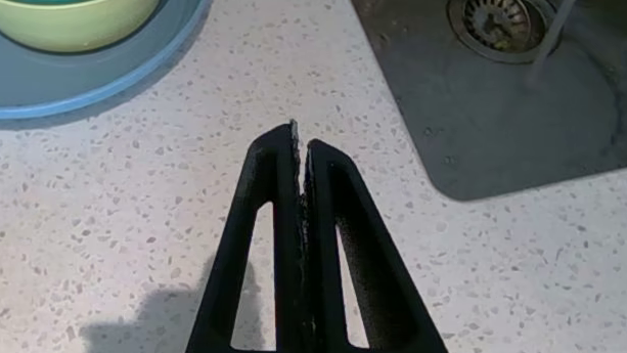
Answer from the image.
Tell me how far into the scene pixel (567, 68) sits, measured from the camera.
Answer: around 70.6 cm
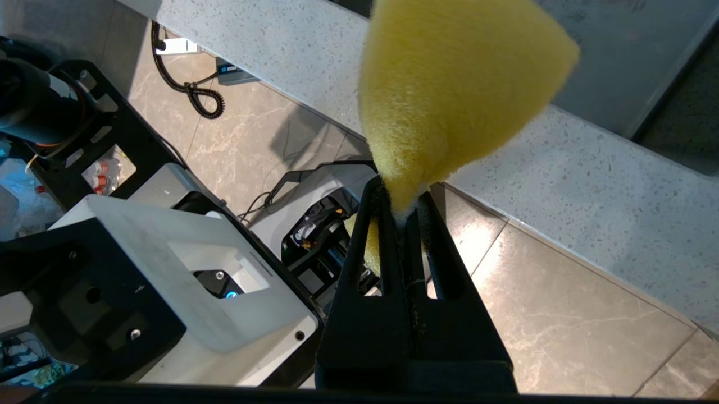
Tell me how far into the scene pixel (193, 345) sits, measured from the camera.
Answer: around 21.8 cm
